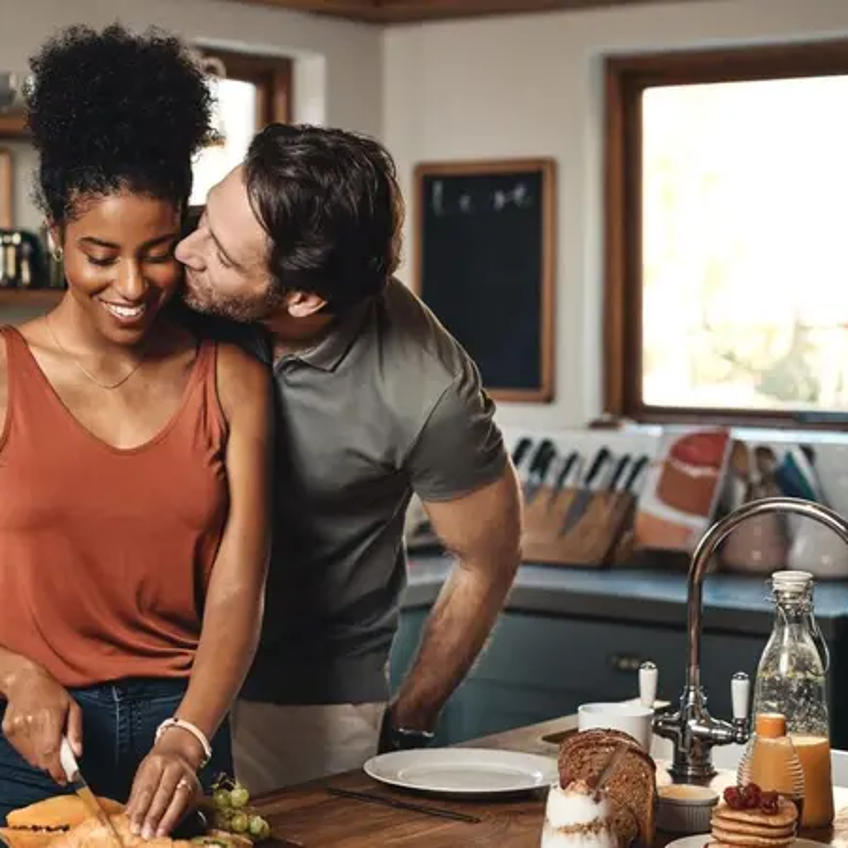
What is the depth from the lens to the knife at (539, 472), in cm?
549.2
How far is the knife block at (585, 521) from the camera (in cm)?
529.3
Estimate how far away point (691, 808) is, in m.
2.592
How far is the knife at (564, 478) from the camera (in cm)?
546.9
